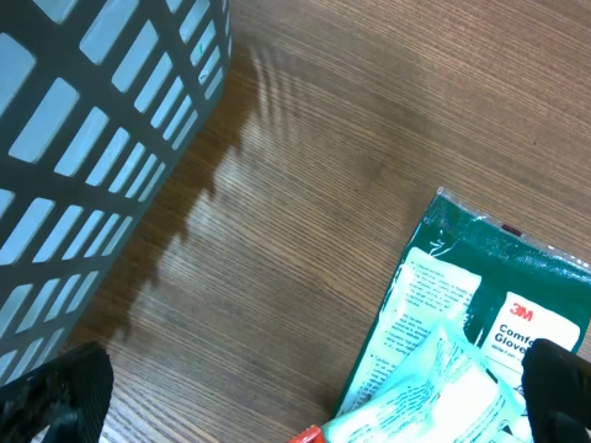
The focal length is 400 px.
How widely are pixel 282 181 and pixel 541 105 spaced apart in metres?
0.20

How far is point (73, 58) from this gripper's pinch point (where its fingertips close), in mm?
109

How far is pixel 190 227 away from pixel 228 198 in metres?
0.03

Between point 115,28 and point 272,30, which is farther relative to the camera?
point 272,30

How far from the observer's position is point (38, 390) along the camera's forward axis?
7.0 centimetres

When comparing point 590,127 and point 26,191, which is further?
point 590,127

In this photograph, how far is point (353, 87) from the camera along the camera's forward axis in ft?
0.96

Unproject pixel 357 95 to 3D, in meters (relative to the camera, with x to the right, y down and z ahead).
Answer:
(0.046, -0.093, 0.293)

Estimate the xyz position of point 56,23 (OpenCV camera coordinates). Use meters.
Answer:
(-0.061, -0.051, 0.106)

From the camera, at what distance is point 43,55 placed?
0.353 ft

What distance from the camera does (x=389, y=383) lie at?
0.25 metres

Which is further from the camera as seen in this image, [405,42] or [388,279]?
[405,42]

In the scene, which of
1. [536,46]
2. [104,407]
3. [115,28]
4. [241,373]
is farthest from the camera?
[536,46]

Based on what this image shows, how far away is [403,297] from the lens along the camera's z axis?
0.866 ft

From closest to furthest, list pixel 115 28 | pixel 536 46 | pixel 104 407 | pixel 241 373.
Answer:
pixel 104 407, pixel 115 28, pixel 241 373, pixel 536 46

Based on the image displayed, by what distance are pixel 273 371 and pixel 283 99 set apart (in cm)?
19.2

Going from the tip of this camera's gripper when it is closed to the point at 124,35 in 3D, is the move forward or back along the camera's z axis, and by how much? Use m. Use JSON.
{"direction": "forward", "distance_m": 0.040}

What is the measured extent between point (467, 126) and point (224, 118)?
0.18 m

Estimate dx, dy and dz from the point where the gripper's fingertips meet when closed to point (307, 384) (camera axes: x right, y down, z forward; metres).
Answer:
(0.003, 0.077, 0.175)

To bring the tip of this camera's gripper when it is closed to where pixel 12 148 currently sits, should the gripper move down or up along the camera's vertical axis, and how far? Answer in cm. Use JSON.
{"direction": "up", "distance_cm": 5.4}

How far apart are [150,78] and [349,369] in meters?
0.21

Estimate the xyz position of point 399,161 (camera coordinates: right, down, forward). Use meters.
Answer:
(0.076, -0.043, 0.286)

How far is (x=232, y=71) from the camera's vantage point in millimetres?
297

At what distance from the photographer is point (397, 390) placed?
236 mm

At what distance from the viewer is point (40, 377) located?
0.07m

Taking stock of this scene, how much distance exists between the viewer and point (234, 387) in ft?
0.89

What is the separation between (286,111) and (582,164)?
22.4cm
